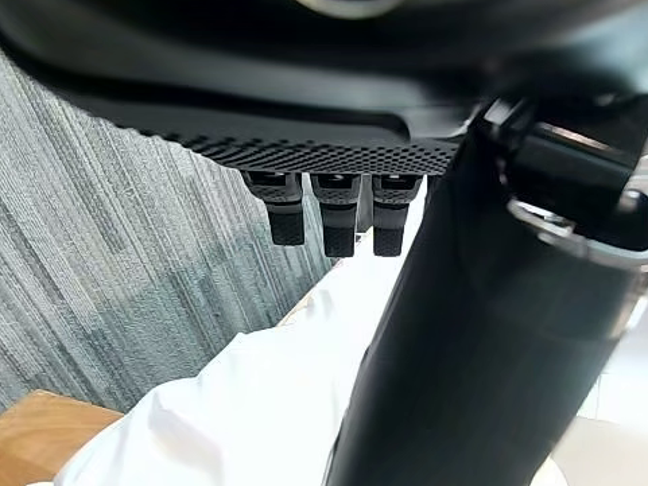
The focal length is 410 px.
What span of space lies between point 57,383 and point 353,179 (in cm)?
85.6

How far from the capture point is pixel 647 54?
1.80 inches

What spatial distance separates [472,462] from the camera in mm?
60

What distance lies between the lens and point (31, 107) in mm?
744

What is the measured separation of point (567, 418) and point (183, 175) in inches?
38.79

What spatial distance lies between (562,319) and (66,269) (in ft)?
2.903

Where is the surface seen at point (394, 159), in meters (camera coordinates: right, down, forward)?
(0.015, -0.018, 0.087)

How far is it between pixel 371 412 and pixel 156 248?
0.932 metres

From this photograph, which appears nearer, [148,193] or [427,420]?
[427,420]

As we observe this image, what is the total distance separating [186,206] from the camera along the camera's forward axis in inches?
38.44

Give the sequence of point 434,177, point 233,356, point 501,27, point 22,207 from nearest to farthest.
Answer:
point 501,27 < point 434,177 < point 233,356 < point 22,207

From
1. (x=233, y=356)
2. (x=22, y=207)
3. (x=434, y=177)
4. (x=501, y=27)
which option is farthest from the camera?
(x=22, y=207)

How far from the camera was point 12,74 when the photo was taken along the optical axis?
2.375ft

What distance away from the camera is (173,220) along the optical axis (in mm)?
953

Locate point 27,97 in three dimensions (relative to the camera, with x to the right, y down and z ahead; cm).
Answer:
(-47.6, -23.6, 74.0)

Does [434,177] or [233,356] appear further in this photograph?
[233,356]

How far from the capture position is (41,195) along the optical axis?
75.8 cm

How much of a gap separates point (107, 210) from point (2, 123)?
0.202 metres

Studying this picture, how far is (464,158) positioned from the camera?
0.189 ft

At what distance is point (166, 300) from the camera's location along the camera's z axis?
0.956m

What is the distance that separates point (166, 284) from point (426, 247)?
96.5cm

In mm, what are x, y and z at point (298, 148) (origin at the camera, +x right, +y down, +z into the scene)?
(-5, -18, 79)

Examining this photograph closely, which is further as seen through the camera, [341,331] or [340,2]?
[341,331]
